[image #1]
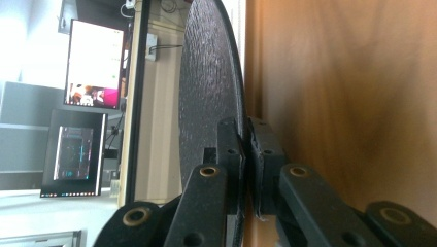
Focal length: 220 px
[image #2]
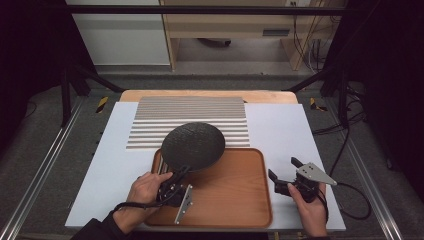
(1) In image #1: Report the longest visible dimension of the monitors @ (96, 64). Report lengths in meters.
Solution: 0.597 meters.
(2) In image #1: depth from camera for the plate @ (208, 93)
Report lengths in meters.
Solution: 0.190 meters.
